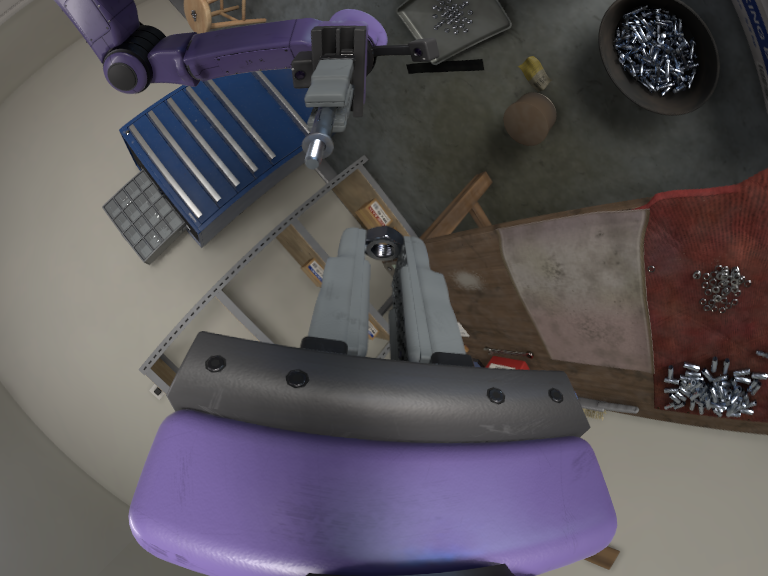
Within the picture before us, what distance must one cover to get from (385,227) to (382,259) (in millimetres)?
17

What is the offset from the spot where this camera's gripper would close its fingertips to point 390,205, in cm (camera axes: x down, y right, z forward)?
(-45.4, 3.9, 159.8)

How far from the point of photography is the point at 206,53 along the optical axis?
0.931 feet

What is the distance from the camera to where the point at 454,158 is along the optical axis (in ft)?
4.29

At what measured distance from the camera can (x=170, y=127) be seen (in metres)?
1.08

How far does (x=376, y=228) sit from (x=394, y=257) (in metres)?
0.02

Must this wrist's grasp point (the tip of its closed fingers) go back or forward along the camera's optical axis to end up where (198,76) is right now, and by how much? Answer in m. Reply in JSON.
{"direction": "forward", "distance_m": 0.164}

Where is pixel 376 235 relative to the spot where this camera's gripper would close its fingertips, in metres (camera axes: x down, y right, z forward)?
(-0.008, -0.001, -0.015)

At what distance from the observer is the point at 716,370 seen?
395 mm

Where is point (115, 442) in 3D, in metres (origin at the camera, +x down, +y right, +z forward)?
(0.913, -1.587, 1.222)

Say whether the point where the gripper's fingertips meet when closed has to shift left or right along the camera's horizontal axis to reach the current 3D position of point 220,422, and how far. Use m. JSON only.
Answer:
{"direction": "left", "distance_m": 0.027}

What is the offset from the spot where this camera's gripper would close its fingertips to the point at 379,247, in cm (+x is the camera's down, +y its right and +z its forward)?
(-0.5, 0.0, -0.2)

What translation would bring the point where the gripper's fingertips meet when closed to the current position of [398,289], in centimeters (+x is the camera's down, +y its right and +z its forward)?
(1.6, 0.8, -1.6)

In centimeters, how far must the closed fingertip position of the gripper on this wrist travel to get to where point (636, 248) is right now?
50.9

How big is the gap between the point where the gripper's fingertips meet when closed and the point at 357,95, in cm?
20.7

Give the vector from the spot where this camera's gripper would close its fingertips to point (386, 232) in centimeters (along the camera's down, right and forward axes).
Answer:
(-0.9, 0.3, -1.6)

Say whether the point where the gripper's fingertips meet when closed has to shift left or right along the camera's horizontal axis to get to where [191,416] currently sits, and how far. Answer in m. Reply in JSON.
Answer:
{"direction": "left", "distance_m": 0.033}

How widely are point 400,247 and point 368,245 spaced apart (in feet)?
0.05

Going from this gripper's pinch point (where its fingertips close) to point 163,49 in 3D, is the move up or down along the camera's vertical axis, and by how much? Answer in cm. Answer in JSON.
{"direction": "up", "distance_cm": 30.9}

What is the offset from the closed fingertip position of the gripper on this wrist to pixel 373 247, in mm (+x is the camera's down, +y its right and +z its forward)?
(-4, -3, -6)
